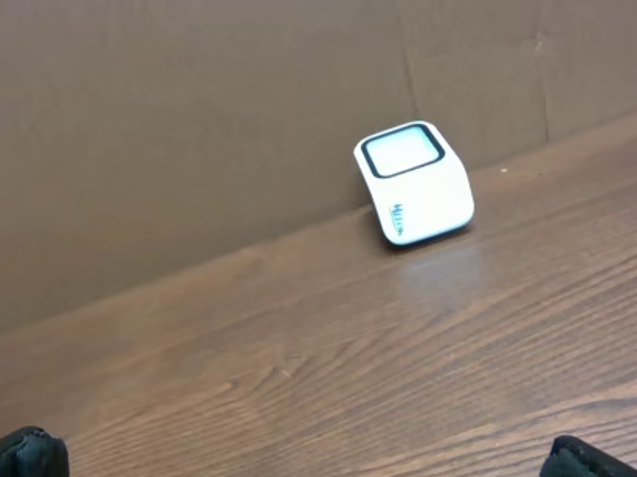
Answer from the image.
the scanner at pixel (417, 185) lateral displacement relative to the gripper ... right 11.0 centimeters
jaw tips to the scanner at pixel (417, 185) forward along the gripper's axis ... 39.4 centimeters
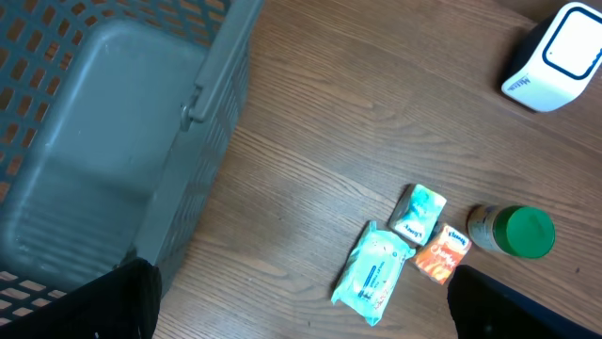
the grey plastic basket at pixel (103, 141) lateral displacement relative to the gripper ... left 27.1 centimeters
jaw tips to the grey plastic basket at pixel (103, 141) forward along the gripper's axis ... 31.7 centimeters
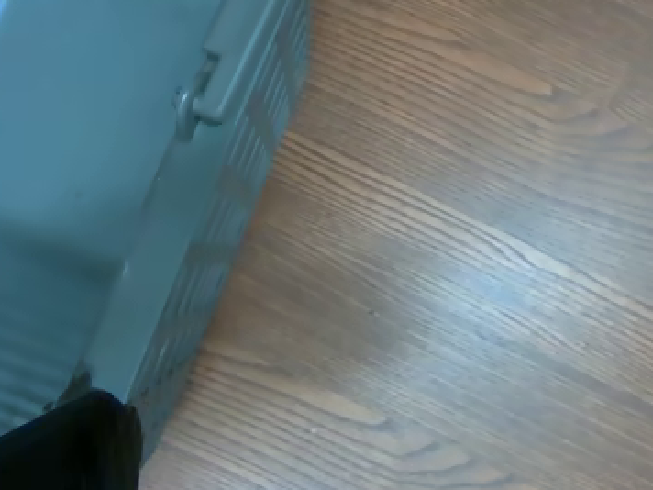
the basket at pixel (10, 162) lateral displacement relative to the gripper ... left 29.3 centimeters
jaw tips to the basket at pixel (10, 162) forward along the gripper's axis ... 32.9 centimeters
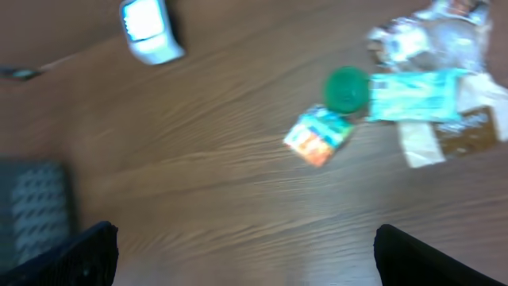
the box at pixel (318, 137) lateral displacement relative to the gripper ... right 10.9 centimeters
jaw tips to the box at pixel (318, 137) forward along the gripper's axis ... 32.4 centimeters
